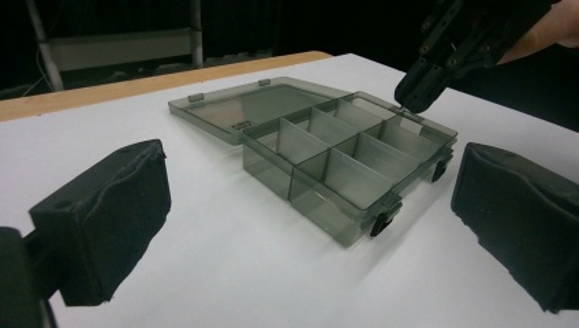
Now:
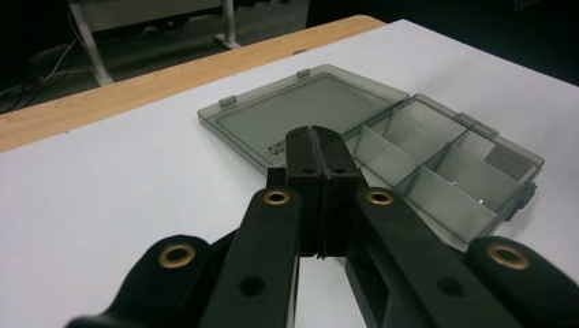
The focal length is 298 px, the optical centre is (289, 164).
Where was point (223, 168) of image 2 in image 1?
[190, 144]
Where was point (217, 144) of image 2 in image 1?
[185, 128]
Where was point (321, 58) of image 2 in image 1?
[280, 74]
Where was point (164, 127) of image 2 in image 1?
[136, 115]
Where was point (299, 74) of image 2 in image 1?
[261, 82]
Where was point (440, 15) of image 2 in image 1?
[385, 59]
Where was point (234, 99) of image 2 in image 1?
[201, 95]
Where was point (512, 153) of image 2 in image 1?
[435, 130]
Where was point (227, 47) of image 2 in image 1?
hidden
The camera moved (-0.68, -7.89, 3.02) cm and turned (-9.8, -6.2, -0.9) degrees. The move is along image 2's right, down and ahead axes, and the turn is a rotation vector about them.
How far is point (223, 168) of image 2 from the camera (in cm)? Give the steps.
Same point in image 1: (190, 144)
Lens distortion: small
Without the rotation = (190, 144) rotated by (9.8, 6.2, 0.9) degrees = (223, 92)
Parallax in y = 92 - 168 = -76 px
Pixels from centre = 92 - 164 = -72 px
Depth = (focal length × move down - pixels from centre × move ahead) / parallax = (298 × (-7.89) - (-72) × 3.02) / (-76) = (-2351.22 - (-217.44)) / (-76) = -2133.78 / (-76) = 28.1 cm
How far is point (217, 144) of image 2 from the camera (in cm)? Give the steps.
Same point in image 1: (185, 128)
Lens distortion: small
Without the rotation = (185, 128) rotated by (9.8, 6.2, 0.9) degrees = (218, 75)
Parallax in y = 75 - 144 = -69 px
Pixels from centre = 75 - 164 = -89 px
Depth = (focal length × move down - pixels from centre × move ahead) / parallax = (298 × (-7.89) - (-89) × 3.02) / (-69) = (-2351.22 - (-268.78)) / (-69) = -2082.44 / (-69) = 30.2 cm
